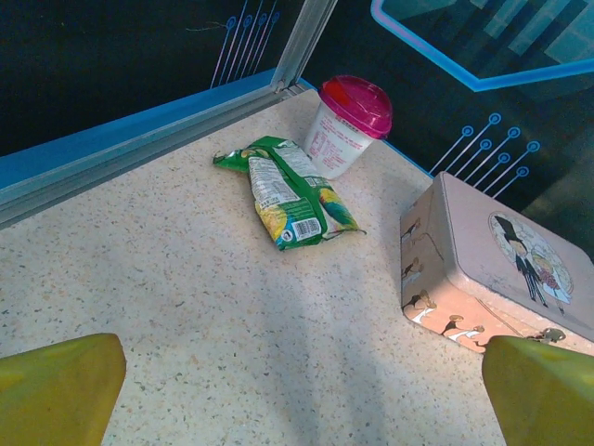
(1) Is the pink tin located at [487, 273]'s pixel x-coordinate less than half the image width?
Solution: no
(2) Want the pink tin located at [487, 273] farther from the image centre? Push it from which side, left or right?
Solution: left
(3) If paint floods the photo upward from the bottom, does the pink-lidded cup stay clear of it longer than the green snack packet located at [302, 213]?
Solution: yes
